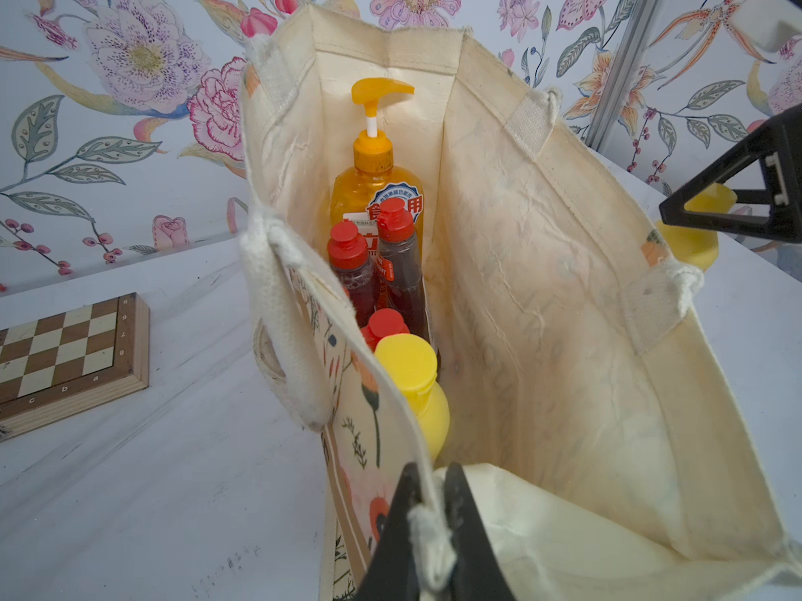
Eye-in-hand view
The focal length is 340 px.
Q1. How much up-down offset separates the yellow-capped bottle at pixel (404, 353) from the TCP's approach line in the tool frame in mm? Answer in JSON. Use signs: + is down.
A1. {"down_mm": -3}

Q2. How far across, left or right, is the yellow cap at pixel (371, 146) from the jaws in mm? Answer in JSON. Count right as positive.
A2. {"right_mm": -54}

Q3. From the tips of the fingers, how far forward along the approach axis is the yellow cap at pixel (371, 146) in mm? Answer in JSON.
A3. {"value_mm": 244}

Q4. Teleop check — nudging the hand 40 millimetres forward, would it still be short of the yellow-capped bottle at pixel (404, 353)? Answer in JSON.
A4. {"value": true}

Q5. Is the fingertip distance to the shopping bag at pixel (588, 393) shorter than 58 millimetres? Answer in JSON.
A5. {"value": false}

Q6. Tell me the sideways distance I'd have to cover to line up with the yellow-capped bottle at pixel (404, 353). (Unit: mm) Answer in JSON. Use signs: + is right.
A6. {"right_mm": -13}

